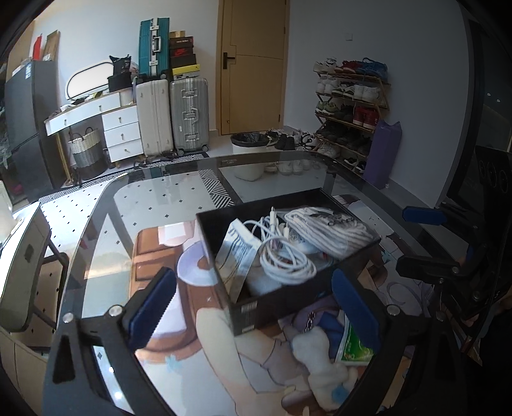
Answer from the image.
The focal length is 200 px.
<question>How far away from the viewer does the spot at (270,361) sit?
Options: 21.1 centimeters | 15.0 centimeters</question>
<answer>15.0 centimeters</answer>
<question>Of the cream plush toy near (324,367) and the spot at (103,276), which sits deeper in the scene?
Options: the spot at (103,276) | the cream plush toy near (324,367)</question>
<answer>the spot at (103,276)</answer>
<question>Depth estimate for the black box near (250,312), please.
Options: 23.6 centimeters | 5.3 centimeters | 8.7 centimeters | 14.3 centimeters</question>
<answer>14.3 centimeters</answer>
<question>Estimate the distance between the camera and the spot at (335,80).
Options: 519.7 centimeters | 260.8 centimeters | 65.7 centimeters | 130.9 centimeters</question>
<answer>130.9 centimeters</answer>
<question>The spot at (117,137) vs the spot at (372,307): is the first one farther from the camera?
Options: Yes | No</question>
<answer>Yes</answer>
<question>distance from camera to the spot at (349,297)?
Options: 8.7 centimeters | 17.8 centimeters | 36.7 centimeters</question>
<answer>8.7 centimeters</answer>
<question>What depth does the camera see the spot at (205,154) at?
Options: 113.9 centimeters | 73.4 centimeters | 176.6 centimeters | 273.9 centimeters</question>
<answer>176.6 centimeters</answer>
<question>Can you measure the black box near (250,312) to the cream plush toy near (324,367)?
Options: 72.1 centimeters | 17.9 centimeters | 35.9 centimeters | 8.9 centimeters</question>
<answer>8.9 centimeters</answer>
